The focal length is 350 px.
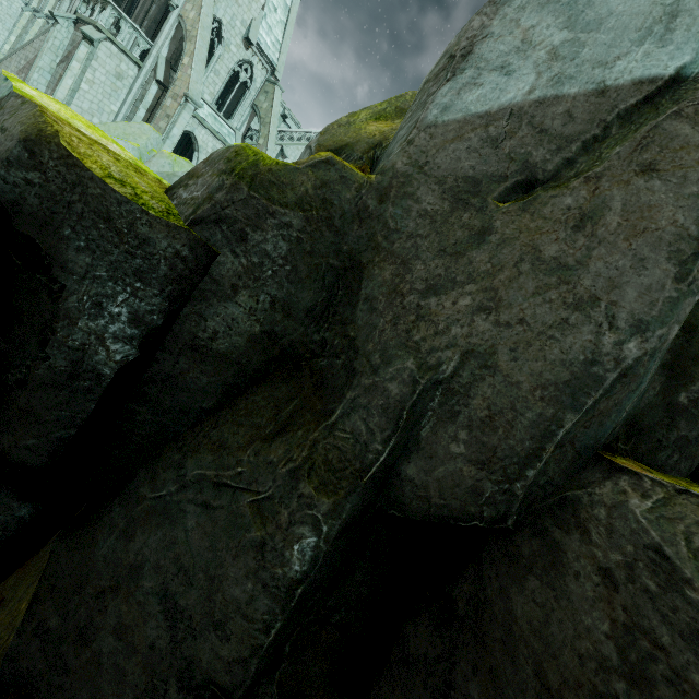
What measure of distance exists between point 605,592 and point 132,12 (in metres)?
36.1

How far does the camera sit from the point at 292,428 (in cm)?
245

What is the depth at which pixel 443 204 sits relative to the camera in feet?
7.87

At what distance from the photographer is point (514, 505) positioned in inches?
79.6

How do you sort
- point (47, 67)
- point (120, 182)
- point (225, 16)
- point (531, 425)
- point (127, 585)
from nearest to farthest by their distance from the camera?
point (531, 425), point (120, 182), point (127, 585), point (47, 67), point (225, 16)

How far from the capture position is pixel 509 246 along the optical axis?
216 cm

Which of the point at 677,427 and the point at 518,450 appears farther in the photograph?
the point at 677,427

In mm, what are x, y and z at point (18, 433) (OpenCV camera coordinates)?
(-2384, 601, 2514)

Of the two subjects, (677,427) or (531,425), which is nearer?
(531,425)

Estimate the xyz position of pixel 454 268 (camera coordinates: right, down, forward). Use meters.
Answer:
(0.68, -0.52, 2.24)

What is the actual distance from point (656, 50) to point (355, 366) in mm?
2715

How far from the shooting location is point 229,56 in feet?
79.9

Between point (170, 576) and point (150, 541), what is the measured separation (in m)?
0.32

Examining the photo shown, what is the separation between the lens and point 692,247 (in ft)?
6.19

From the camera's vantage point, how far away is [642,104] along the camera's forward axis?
7.11ft

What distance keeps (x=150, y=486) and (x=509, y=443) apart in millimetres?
2632

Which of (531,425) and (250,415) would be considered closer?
(531,425)

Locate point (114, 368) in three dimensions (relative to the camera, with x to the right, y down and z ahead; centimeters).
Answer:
(-166, 13, 246)

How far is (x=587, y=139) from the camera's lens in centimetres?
224

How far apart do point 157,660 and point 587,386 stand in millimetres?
3357

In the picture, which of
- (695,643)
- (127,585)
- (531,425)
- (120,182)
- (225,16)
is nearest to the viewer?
(695,643)

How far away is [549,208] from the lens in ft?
7.08

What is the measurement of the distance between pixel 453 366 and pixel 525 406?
46cm
